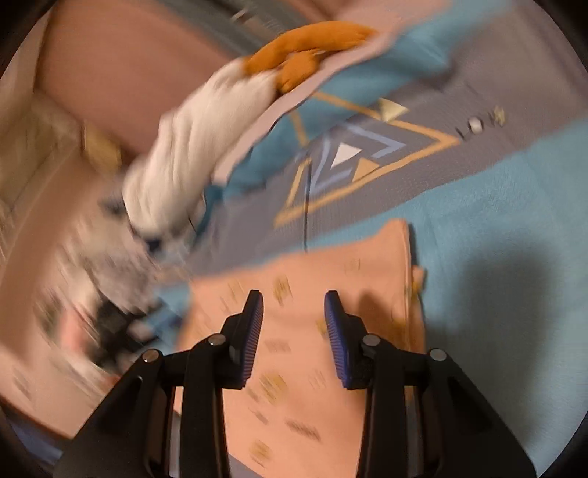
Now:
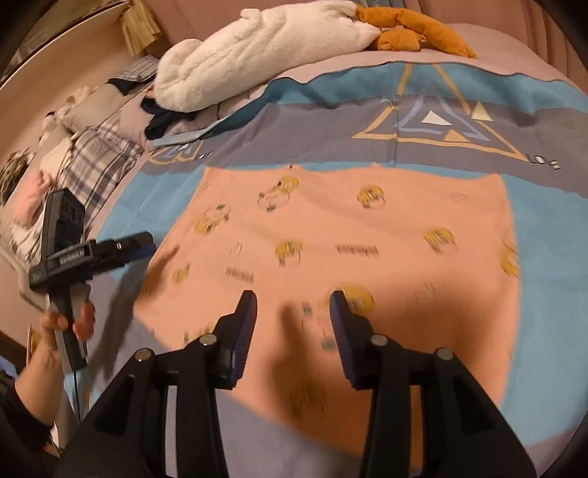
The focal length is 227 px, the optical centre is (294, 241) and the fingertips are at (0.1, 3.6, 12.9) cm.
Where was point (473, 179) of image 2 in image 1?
[373, 236]
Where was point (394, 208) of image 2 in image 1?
[300, 302]
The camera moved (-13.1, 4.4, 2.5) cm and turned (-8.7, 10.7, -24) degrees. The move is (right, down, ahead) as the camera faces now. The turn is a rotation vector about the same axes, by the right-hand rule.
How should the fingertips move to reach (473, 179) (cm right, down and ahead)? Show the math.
In image 1: (373, 236)
Lens distortion: too large to triangulate
Estimated depth ≈ 15.3 cm
Right of the camera ≈ 16.2 cm
Down from the camera ≈ -5.6 cm
Offset = (right, down, depth) − fingertips = (16.2, -5.6, 15.3) − (0.1, 3.6, 12.9) = (16.1, -9.2, 2.4) cm
Between the fingers? no
